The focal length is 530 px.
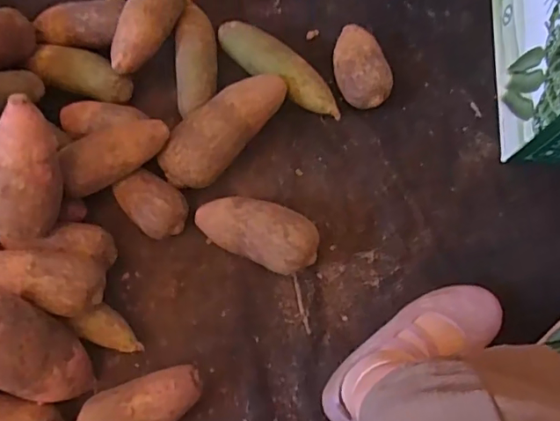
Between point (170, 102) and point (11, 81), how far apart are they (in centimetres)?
19.4

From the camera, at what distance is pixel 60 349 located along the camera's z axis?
572 millimetres

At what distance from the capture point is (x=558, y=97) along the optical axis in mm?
571

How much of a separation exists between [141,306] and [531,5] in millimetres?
606

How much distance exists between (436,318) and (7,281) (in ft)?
1.595

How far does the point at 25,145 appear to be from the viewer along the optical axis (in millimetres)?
541

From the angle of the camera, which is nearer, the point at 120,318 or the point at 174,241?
the point at 120,318

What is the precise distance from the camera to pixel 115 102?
2.330 feet

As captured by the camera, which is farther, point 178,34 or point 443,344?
point 178,34

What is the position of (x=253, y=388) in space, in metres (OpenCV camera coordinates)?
(-0.032, 0.214, 0.634)

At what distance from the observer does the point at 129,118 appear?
26.00 inches

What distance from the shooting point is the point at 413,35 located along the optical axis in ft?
2.502

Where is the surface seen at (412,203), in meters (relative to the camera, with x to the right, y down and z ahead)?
(0.175, -0.010, 0.694)

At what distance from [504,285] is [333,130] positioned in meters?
0.299

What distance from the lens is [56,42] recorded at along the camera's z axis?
28.77 inches

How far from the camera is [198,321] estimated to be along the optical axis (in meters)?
0.653

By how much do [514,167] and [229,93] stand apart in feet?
1.287

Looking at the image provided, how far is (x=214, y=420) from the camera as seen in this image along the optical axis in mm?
627

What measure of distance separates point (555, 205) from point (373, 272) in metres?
0.254

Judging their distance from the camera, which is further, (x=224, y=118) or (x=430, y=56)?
(x=430, y=56)

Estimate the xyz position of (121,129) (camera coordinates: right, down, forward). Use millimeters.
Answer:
(-188, -97, 627)

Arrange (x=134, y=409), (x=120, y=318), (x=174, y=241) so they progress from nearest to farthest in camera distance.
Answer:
(x=134, y=409) → (x=120, y=318) → (x=174, y=241)

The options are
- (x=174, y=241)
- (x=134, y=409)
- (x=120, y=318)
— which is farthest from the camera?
(x=174, y=241)
